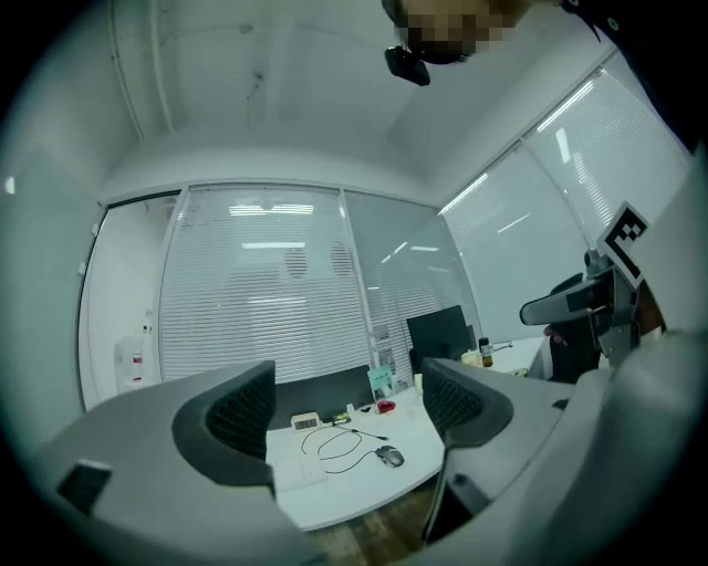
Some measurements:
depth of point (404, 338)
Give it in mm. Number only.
1176
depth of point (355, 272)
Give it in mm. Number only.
1196
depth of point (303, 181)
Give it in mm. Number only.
1253
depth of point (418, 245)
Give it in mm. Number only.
1558
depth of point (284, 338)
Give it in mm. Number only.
895
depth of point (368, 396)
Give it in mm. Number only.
911
